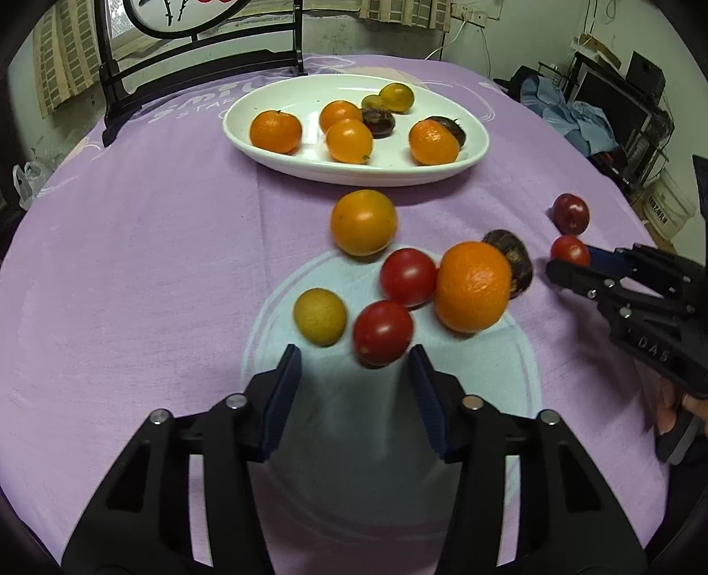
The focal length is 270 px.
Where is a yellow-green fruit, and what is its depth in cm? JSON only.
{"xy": [318, 312], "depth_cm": 11.8}
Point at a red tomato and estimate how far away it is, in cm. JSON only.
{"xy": [384, 324], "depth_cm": 11.3}
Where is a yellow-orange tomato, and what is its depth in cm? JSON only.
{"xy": [350, 140], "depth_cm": 18.0}
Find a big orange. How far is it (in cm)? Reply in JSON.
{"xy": [473, 290], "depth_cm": 10.9}
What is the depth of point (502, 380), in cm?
12.4
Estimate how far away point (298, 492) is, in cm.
8.9
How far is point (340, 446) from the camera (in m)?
0.103
